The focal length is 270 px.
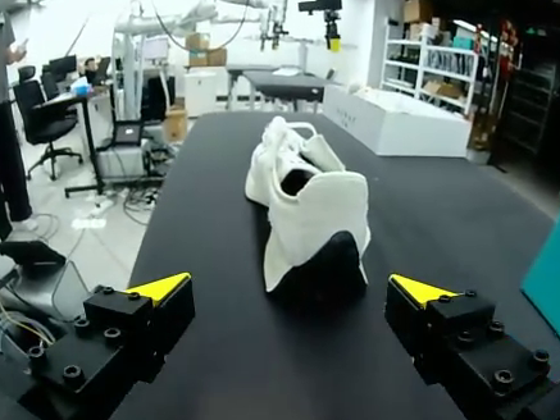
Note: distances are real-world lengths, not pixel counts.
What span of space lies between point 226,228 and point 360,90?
59.0 cm

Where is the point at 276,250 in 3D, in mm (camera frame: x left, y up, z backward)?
(4, -37, -250)

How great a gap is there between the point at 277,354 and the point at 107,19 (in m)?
5.496

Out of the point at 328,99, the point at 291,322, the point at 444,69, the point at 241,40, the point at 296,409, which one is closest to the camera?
the point at 296,409

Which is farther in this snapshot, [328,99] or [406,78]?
[406,78]

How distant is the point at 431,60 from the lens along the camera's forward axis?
10.200 feet

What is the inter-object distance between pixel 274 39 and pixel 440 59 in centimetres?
288.0

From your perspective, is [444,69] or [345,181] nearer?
[345,181]

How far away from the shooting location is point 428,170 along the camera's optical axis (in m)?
0.499

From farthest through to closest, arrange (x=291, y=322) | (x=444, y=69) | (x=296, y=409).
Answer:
(x=444, y=69) > (x=291, y=322) > (x=296, y=409)

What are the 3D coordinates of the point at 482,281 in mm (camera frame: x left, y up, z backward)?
(-227, -87, -238)

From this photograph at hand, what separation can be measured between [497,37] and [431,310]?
13.877 ft

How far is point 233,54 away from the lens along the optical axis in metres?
3.799

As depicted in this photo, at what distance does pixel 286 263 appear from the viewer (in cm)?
22.2

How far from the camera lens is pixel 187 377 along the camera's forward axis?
16.1 cm

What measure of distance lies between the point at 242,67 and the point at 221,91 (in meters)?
1.164

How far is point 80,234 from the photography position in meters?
1.356

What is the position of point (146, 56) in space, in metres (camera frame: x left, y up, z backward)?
(2.239, 2.447, -3.555)

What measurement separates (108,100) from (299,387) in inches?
102.33

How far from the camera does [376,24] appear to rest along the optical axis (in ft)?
12.977

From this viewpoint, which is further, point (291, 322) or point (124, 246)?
point (124, 246)

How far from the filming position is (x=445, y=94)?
3.024 m

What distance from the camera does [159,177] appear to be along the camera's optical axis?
1830mm
